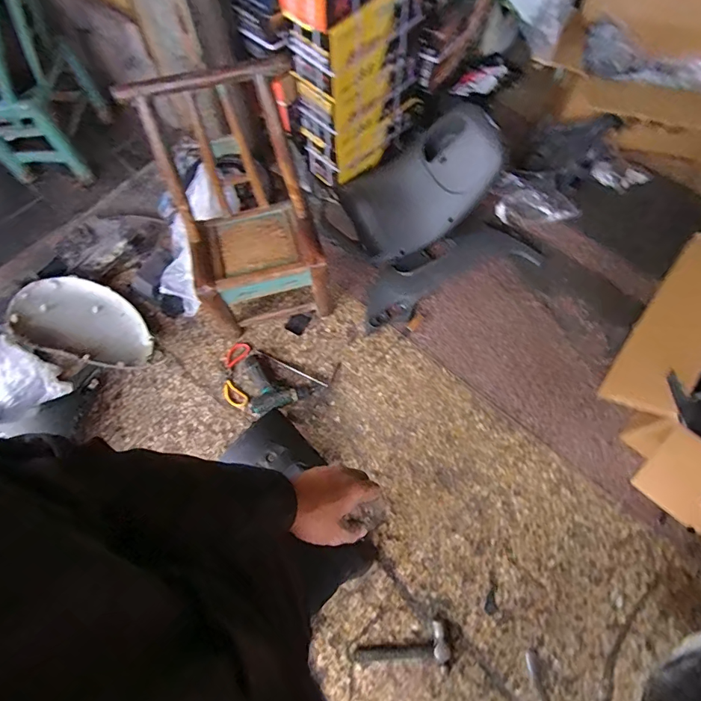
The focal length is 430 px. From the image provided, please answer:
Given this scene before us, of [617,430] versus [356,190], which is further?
[356,190]

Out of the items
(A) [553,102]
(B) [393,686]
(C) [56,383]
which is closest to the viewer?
(B) [393,686]

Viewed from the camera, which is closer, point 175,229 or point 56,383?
point 56,383

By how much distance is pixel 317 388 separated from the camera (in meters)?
1.46

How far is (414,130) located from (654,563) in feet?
5.75

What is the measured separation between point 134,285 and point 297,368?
2.174 feet

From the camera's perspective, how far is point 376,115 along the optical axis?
1580 mm

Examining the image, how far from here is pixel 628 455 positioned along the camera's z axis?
1381mm

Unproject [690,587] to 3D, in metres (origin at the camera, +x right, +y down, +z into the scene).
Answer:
(1.005, 0.698, 1.270)

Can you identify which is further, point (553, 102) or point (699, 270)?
point (553, 102)

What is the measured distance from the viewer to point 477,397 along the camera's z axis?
4.806ft

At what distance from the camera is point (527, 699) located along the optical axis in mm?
1171

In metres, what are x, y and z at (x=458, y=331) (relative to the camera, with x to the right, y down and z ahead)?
(0.387, -0.068, 1.543)

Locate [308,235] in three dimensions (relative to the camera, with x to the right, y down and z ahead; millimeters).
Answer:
(-127, -349, 1299)

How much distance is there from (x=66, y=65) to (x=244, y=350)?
1.26m

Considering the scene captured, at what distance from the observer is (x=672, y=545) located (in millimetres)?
1313

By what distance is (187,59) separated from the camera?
1.40m

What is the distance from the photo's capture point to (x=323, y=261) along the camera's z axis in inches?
50.05

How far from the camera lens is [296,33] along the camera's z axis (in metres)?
1.27

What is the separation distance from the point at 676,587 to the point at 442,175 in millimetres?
1496

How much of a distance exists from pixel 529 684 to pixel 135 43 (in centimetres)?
239.5

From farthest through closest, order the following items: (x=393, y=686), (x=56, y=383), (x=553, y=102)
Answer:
(x=553, y=102) → (x=56, y=383) → (x=393, y=686)

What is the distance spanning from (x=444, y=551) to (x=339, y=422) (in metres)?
0.50
